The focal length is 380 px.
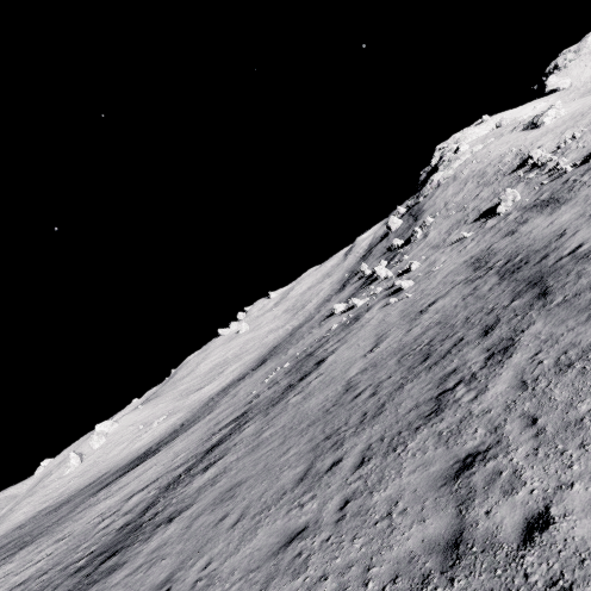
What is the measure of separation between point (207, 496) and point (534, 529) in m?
12.1

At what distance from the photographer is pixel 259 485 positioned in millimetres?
12382

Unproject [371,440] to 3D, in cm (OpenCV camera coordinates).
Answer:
(200, 381, 1040)

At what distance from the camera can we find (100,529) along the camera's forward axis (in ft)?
65.2

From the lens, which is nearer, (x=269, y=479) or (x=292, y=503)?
(x=292, y=503)

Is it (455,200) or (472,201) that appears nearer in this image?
(472,201)

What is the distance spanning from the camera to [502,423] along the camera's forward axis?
7560 millimetres

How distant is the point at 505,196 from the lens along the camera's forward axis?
116 ft

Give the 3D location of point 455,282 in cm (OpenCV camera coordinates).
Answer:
(894, -74, 2141)

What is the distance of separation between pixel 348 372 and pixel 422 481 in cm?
1078

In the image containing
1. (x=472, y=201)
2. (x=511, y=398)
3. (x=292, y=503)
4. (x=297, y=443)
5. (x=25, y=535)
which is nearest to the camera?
(x=511, y=398)

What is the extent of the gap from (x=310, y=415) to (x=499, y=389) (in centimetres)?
857

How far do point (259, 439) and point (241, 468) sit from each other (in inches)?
92.4

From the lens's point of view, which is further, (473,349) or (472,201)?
(472,201)

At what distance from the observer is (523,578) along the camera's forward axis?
4702 mm

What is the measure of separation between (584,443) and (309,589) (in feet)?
16.4

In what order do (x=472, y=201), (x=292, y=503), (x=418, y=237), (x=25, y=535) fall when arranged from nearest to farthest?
1. (x=292, y=503)
2. (x=25, y=535)
3. (x=472, y=201)
4. (x=418, y=237)

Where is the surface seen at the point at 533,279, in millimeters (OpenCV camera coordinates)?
(8610, -612, 13921)

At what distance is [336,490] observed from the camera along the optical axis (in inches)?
361

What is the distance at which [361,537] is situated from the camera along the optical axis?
23.4 feet

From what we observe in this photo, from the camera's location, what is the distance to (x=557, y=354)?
854 centimetres

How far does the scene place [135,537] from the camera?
15.4 m

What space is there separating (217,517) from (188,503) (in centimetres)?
368
